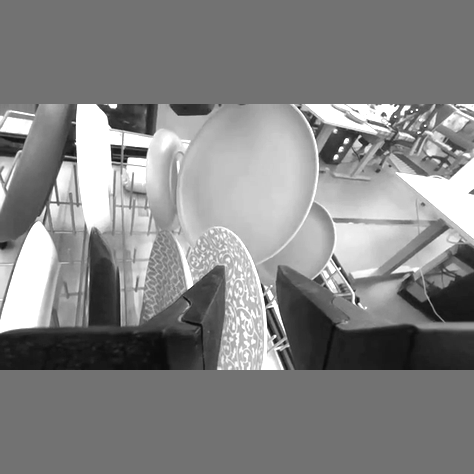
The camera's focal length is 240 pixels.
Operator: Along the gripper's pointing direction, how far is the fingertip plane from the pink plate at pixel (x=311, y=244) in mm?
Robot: 336mm.
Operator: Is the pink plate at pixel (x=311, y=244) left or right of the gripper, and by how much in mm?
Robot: Estimate: 135mm to the right.
